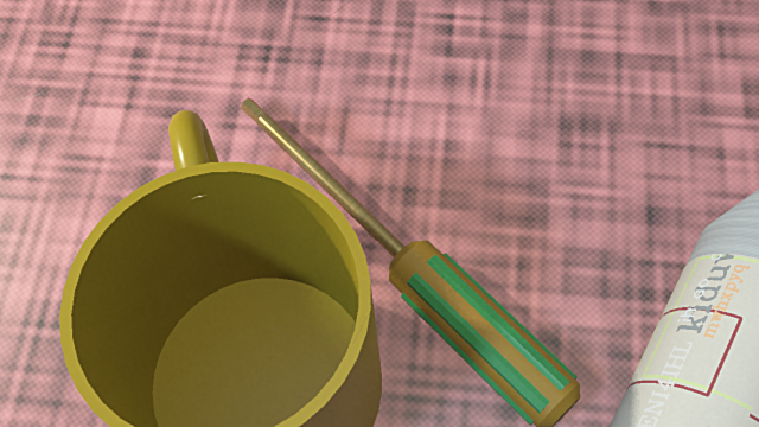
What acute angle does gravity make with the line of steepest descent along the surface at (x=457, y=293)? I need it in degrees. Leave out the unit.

82

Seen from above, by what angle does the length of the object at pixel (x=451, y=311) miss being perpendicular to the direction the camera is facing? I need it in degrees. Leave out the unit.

47

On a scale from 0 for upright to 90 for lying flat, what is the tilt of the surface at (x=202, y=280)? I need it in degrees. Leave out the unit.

0

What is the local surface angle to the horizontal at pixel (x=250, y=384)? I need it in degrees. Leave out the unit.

0

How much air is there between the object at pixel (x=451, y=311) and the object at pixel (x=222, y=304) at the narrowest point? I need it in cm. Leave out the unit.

1.3

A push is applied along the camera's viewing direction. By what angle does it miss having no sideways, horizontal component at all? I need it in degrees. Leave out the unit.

26

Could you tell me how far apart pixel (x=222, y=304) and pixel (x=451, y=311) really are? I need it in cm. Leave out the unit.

7.9

